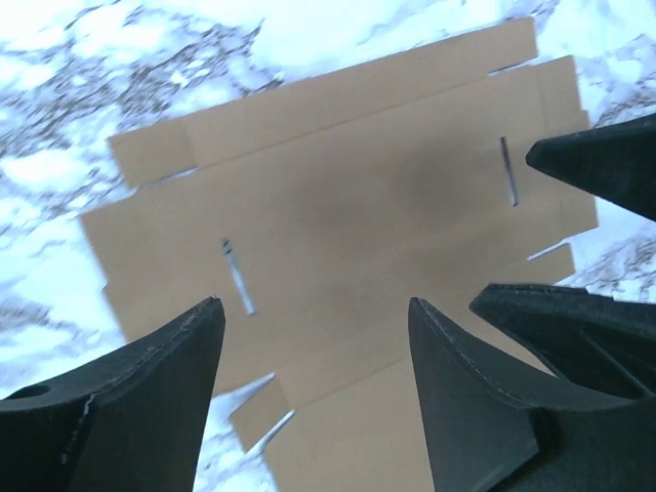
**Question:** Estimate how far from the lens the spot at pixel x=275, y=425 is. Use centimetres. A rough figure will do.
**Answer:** Looks like 28 cm.

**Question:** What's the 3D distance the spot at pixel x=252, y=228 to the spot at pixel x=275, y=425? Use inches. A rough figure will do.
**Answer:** I'd say 5 in.

